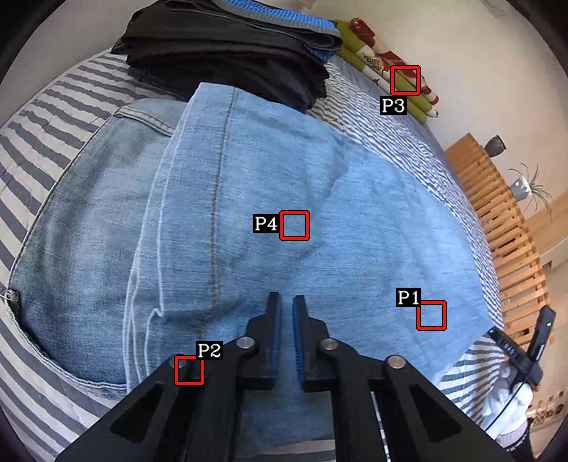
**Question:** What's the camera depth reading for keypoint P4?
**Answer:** approx. 6.0 inches

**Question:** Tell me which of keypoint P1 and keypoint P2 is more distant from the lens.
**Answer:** keypoint P1

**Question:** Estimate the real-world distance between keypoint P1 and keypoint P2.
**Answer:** approx. 9.6 inches

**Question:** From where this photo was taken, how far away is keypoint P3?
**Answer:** approx. 38.9 inches

